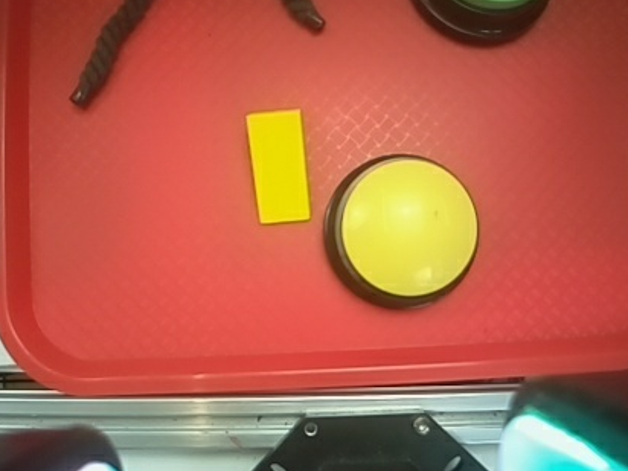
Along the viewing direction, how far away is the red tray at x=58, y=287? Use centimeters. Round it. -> 29 centimeters.
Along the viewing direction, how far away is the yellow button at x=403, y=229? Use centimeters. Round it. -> 26 centimeters.
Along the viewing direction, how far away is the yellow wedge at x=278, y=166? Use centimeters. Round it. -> 29 centimeters.
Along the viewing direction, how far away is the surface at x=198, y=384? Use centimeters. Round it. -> 27 centimeters.
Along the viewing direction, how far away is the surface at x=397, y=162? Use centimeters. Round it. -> 27 centimeters.
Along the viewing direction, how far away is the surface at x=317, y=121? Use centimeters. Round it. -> 30 centimeters.
